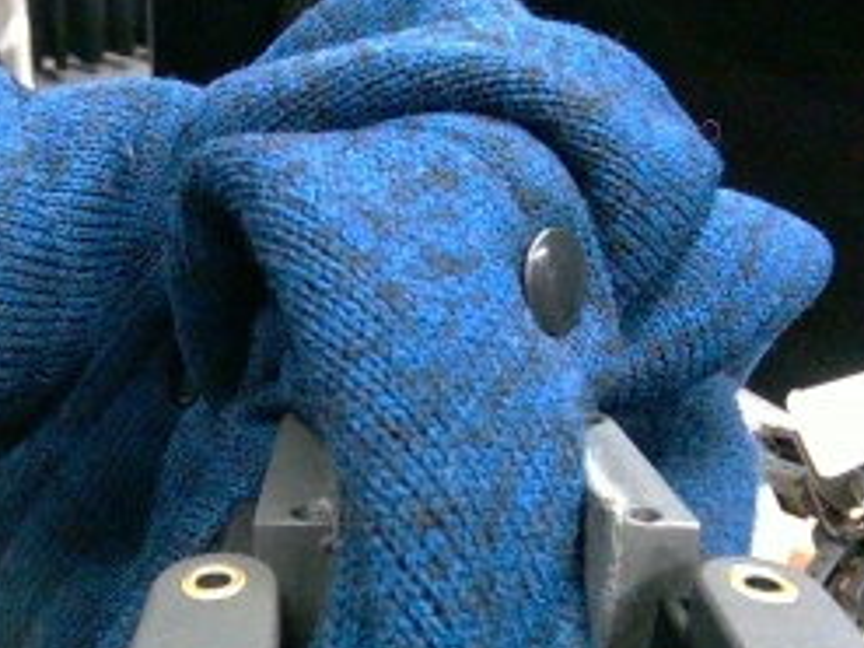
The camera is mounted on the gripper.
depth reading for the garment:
7 cm.
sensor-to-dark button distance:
9 cm.
